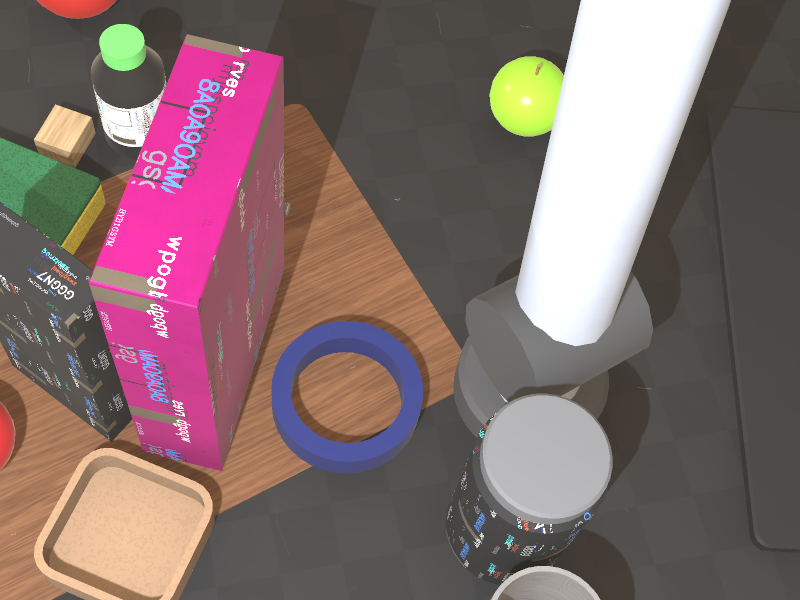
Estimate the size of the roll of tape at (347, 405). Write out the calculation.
True size ~ 10.4 cm
Opposite edges: (347, 321), (347, 472)
Size in pixels = 472 - 321 = 151 px
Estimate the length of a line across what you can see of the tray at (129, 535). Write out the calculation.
True size ~ 9.4 cm
Opposite edges: (58, 502), (193, 566)
Size in pixels = sqrt((193 - 58)**2 + (566 - 502)**2) = 149 px
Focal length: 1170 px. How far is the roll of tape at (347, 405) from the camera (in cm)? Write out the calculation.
Depth = focal length * true size / size in pixels = 1170 * 10.4 / 151 = 80.6 cm
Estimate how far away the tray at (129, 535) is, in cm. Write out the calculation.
Depth = focal length * true size / size in pixels = 1170 * 9.4 / 149 = 73.8 cm
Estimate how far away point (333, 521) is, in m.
0.768
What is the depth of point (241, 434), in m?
0.789
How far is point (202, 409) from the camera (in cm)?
68.1
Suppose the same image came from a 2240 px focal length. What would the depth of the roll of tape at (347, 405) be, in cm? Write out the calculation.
Depth = focal length * true size / size in pixels = 2240 * 10.4 / 151 = 154.3 cm
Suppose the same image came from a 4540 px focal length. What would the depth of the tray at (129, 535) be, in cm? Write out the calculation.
Depth = focal length * true size / size in pixels = 4540 * 9.4 / 149 = 286.4 cm
